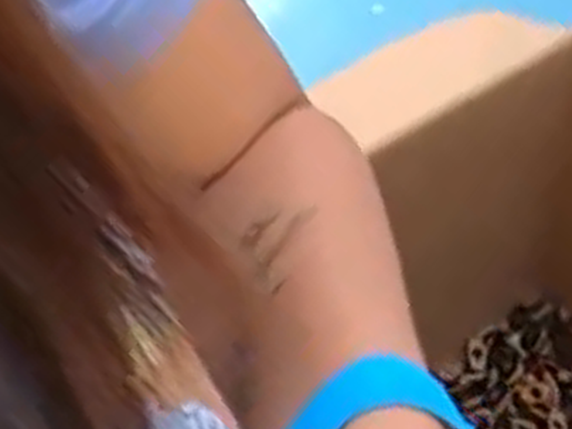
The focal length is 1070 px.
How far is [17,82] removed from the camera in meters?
0.19

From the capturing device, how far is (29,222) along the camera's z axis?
8.05 inches

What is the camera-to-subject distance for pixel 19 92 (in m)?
0.19

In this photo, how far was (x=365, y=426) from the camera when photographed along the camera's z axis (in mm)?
227

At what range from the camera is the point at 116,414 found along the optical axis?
228mm

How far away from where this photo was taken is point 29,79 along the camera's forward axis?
18.6 cm

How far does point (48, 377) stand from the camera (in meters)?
0.22

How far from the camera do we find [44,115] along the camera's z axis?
0.628 ft

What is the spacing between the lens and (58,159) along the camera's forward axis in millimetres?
198
